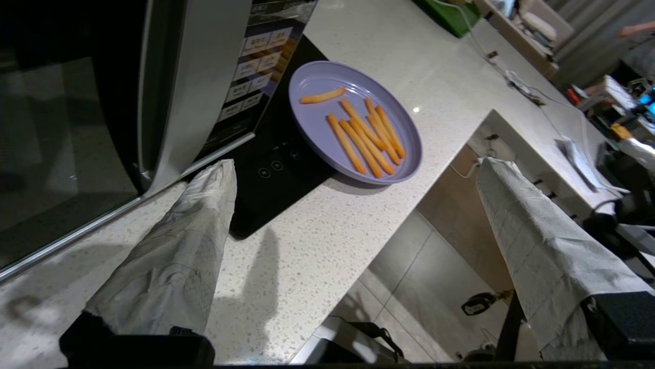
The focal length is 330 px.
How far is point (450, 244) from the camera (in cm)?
159.6
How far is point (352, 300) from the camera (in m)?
1.18
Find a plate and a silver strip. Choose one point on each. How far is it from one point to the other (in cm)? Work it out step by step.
Plate: at (319, 77), depth ≈ 43.9 cm
Silver strip: at (19, 267), depth ≈ 20.3 cm
Gap across the image ≈ 26.5 cm
Depth gap = 43.9 - 20.3 = 23.6 cm
Distance = √(gap across the image² + depth gap²) = √(26.5² + 23.6²) = 35.5 cm
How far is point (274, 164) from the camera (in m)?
0.34
